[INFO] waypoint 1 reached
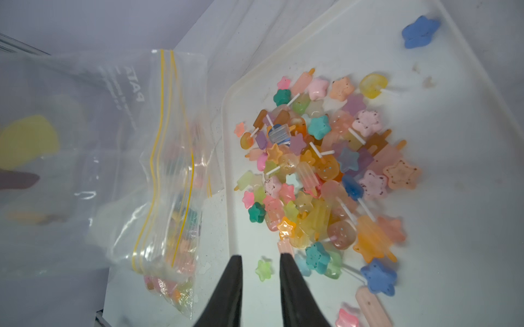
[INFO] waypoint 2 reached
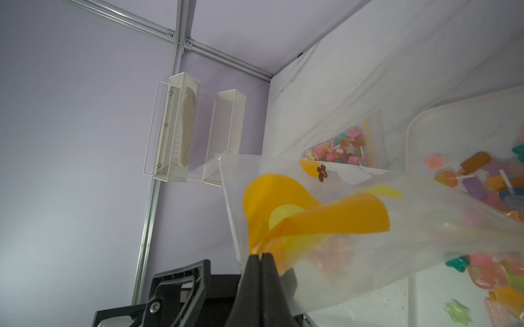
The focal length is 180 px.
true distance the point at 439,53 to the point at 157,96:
750 mm
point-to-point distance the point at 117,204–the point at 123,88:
366 mm
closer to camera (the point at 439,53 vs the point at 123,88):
the point at 439,53
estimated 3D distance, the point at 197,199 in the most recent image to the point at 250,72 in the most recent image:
549 mm
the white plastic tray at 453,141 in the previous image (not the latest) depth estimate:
136 mm
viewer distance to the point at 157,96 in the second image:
657 mm
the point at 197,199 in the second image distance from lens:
725 mm
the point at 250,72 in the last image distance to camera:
805 mm
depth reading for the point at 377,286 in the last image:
258 mm
